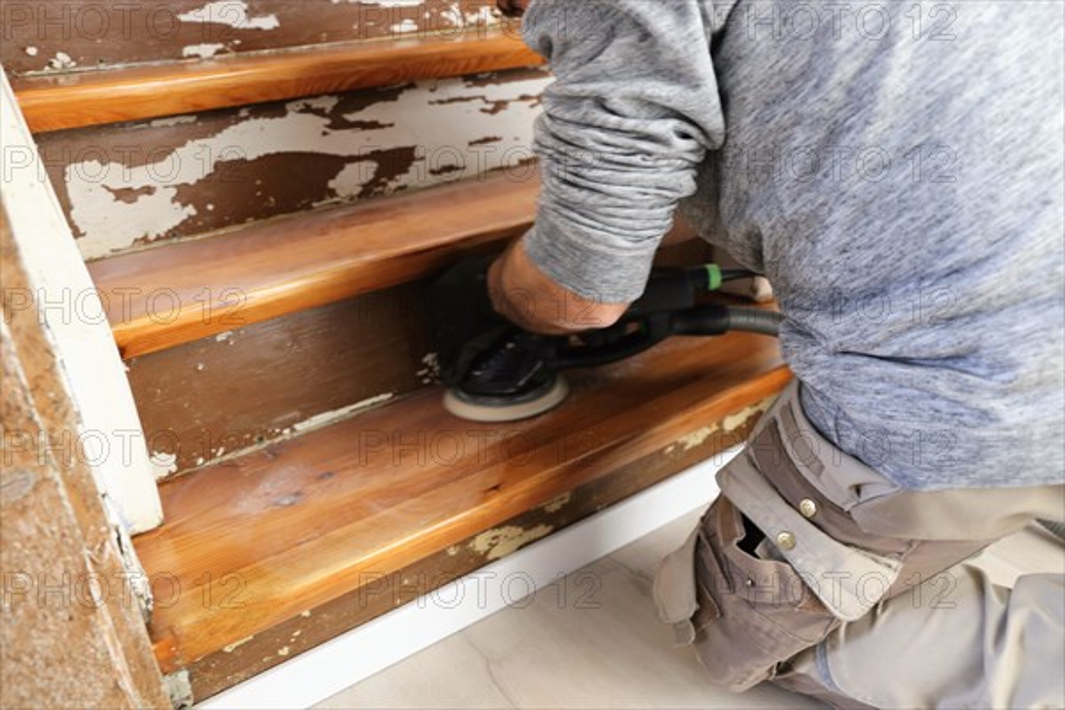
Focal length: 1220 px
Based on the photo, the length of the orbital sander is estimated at 1.3 feet.
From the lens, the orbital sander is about 4.8 feet away.
